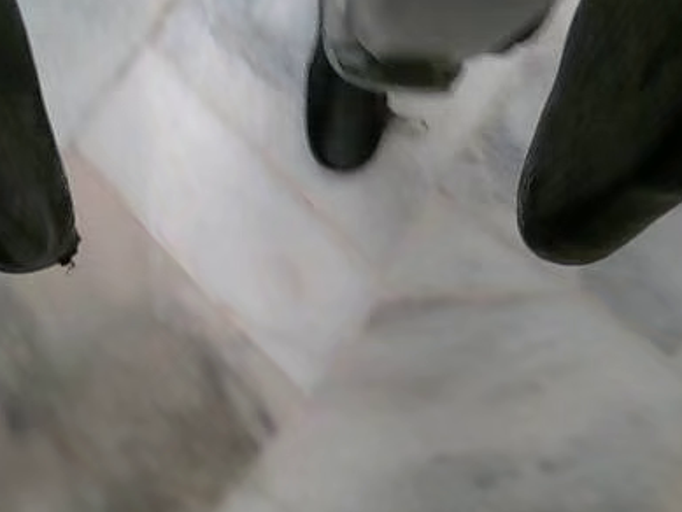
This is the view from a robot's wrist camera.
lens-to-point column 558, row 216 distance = 9.5 cm.
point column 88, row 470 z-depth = 60.3 cm.
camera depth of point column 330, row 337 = 62.3 cm.
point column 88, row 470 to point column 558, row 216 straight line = 60.3 cm.
